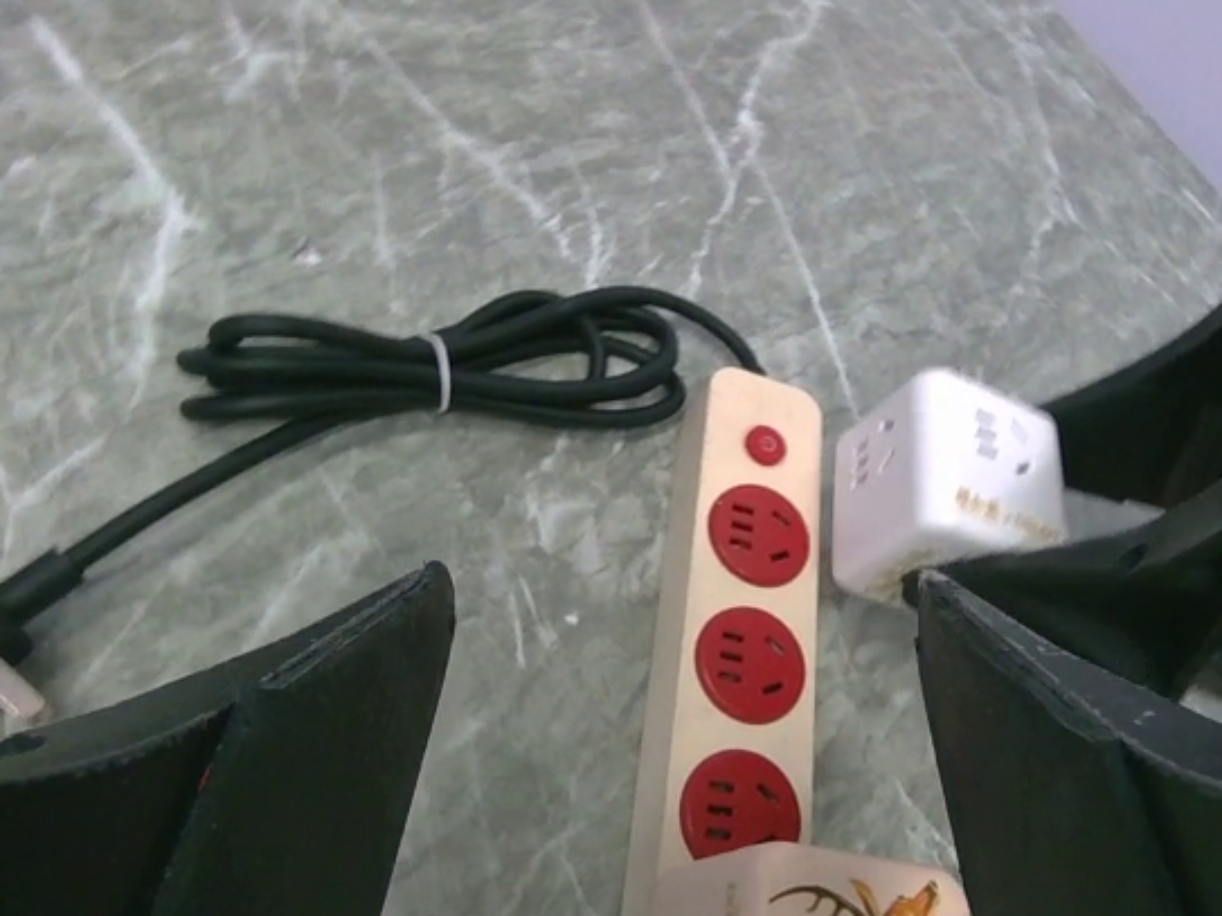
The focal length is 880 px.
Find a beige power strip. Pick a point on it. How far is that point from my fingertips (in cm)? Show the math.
Where the fingertips would meet: at (682, 594), depth ~ 14.9 cm
Beige power strip: at (728, 748), depth ~ 25.4 cm
Forward = object depth - fingertip depth = 25.4 - 14.9 = 10.5 cm
Right of the fingertips ~ 0.9 cm
Down from the fingertips ~ 5.7 cm
Distance = sqrt(forward**2 + right**2 + down**2) = sqrt(10.5**2 + 0.9**2 + 5.7**2) = 12.0 cm
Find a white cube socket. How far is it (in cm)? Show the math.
Pixel: (948, 473)
Opposite edges: (832, 516), (1056, 433)
Apparent size = sqrt((1056 - 832)**2 + (516 - 433)**2) = 239 px
True size ~ 7.7 cm
Depth = focal length * true size / apparent size = 880 * 7.7 / 239 = 28.4 cm
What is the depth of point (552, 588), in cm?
28.8
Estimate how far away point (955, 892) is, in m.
0.195
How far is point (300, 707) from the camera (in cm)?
9.7
